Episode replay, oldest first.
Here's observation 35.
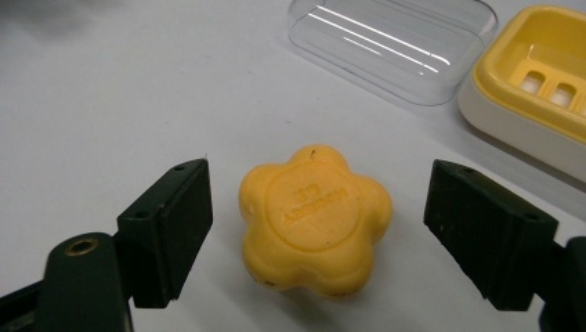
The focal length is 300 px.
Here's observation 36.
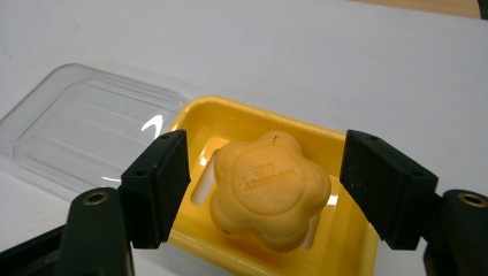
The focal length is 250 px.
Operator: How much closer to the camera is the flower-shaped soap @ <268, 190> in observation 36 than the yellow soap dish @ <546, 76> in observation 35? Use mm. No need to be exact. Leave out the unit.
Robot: 63
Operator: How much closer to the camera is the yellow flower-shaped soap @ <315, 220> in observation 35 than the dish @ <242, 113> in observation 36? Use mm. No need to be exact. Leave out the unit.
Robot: 52
